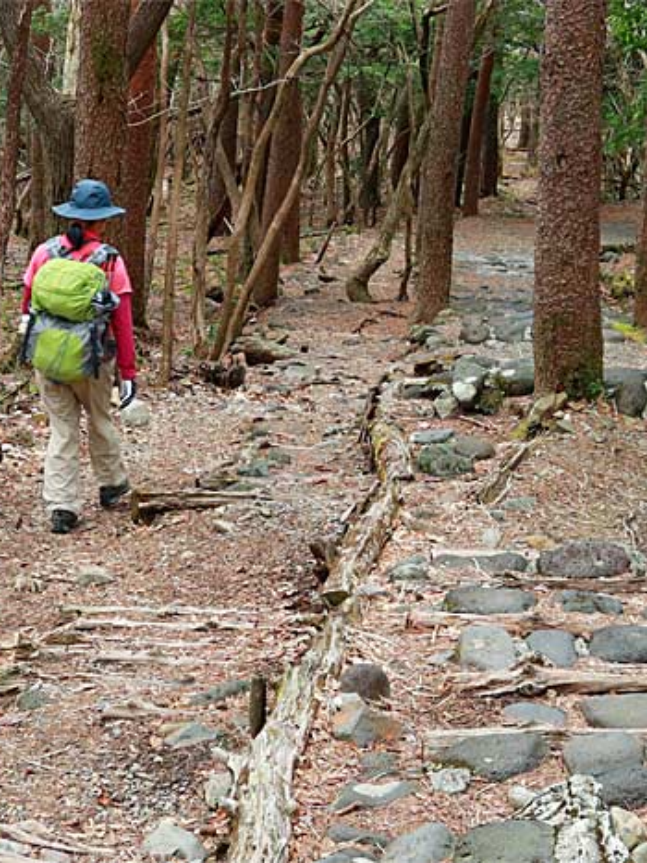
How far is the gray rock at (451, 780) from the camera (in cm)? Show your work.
Edges: (428, 779), (471, 779)
Real size: about 15.0 cm
Apparent size = 471 - 428 = 43 px
Focal length: about 1310 px
Distance from the camera = focal length * real size / apparent size = 1310 * 15.0 / 43 = 457.0 cm
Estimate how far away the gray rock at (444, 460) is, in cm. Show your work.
Edges: (415, 460), (474, 460)
Real size: about 39.1 cm
Apparent size = 474 - 415 = 59 px
Distance from the camera = focal length * real size / apparent size = 1310 * 39.1 / 59 = 868.2 cm
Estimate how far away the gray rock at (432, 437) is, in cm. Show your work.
Edges: (410, 438), (454, 434)
Real size: about 30.9 cm
Apparent size = sqrt((454 - 410)^2 + (438 - 434)^2) = 44 px
Distance from the camera = focal length * real size / apparent size = 1310 * 30.9 / 44 = 920.0 cm
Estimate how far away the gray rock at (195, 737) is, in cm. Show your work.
Edges: (163, 743), (217, 729)
Real size: about 22.4 cm
Apparent size = sqrt((217 - 163)^2 + (743 - 729)^2) = 56 px
Distance from the camera = focal length * real size / apparent size = 1310 * 22.4 / 56 = 524.0 cm
